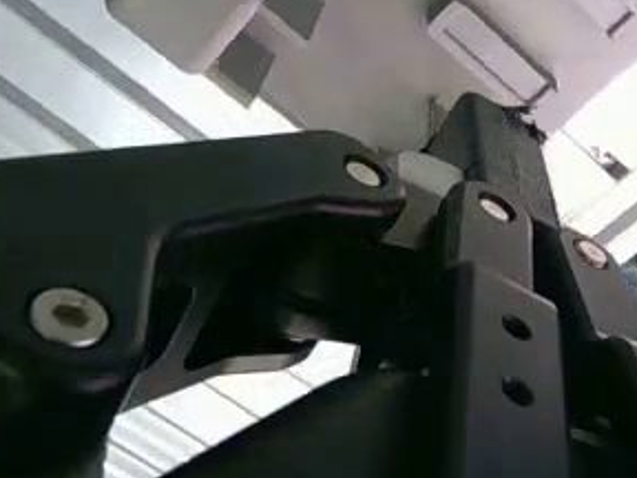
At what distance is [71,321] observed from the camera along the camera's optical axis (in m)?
0.076

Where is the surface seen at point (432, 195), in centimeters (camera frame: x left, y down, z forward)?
(-1.6, -0.6, 12.4)

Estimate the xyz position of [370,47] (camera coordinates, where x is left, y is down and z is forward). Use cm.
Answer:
(-2.1, -7.8, 35.4)

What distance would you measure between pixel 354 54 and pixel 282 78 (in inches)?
1.31

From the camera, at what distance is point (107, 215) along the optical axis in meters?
0.087

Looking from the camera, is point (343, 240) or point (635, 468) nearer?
point (635, 468)

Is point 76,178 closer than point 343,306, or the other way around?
point 76,178

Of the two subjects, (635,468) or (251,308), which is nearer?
(635,468)

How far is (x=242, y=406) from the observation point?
0.494m

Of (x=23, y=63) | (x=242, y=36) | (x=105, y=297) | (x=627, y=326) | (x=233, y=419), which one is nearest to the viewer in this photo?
(x=105, y=297)

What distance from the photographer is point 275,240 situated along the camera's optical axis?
10.3 centimetres

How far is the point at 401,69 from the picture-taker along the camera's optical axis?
14.07 inches

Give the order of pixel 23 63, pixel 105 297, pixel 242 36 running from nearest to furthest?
pixel 105 297 < pixel 242 36 < pixel 23 63

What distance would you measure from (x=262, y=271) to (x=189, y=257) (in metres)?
0.015

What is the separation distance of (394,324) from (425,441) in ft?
0.100

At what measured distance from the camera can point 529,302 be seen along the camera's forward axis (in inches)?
3.82

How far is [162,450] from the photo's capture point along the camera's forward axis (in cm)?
52.4

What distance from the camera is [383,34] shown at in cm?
34.9

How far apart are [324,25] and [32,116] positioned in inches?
5.66

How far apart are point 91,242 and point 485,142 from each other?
3.19 inches

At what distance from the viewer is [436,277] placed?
0.337 feet

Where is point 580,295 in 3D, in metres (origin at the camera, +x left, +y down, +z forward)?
(-0.034, 0.007, 0.111)
